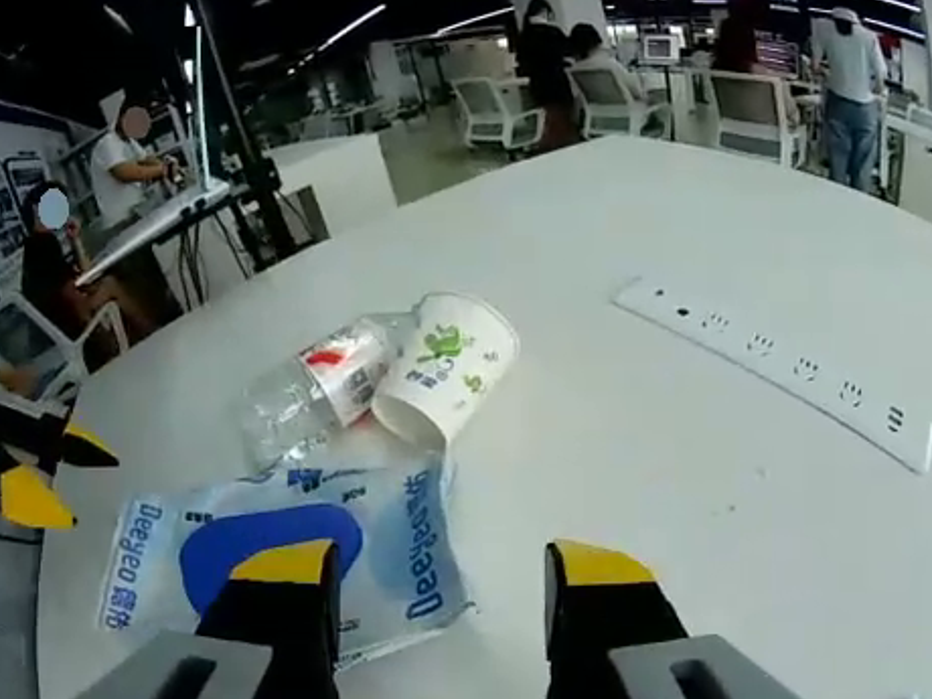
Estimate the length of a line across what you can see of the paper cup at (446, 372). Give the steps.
Real size ~ 5.6 cm
Edge pixels: (404, 344), (485, 398)
Size in the image = sqrt((485 - 404)**2 + (398 - 344)**2) = 97 px
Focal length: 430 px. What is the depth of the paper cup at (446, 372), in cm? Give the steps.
Depth = focal length * real size / size in the image = 430 * 5.6 / 97 = 24.8 cm
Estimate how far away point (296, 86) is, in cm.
421.3
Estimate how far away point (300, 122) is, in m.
4.42
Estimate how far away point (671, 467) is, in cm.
20.1
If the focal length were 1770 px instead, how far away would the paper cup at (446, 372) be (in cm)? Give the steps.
Depth = focal length * real size / size in the image = 1770 * 5.6 / 97 = 102.2 cm
